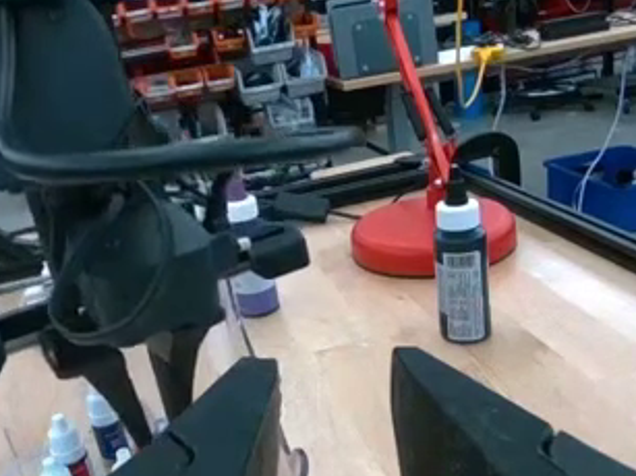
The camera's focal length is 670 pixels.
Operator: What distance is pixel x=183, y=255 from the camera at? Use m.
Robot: I'd say 0.249 m.
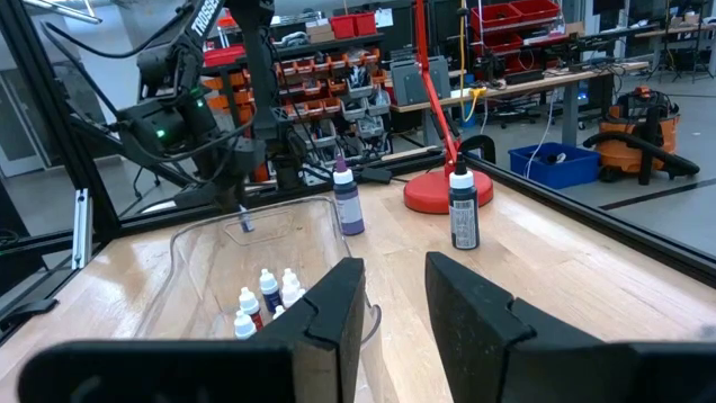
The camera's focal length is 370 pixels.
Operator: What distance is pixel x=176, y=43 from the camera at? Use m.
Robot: I'd say 0.487 m.
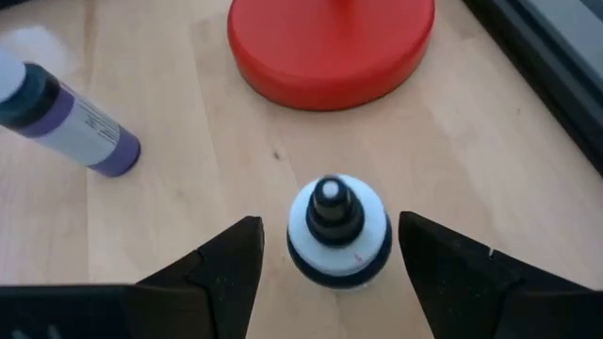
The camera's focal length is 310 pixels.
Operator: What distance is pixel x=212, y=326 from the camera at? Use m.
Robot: I'd say 0.060 m.
